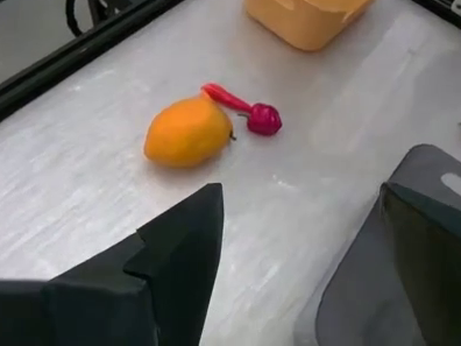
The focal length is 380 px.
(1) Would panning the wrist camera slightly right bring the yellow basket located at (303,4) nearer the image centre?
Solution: yes
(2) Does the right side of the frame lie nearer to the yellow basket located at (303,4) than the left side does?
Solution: yes
